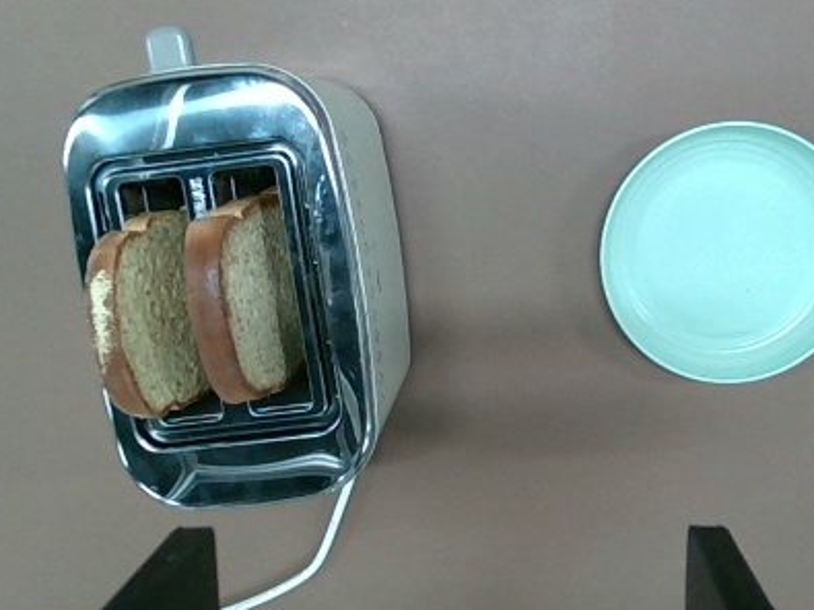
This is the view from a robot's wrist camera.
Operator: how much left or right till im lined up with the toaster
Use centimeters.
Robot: 15.9 centimetres to the left
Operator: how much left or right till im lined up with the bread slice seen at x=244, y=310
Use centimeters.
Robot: 12.5 centimetres to the left
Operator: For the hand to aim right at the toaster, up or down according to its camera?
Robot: up
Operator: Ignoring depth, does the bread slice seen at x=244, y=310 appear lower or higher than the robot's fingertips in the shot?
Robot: higher
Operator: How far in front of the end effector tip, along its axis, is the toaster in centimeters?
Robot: 27.2 centimetres
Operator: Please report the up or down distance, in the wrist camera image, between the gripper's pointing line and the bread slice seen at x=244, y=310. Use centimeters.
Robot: 0.5 centimetres up
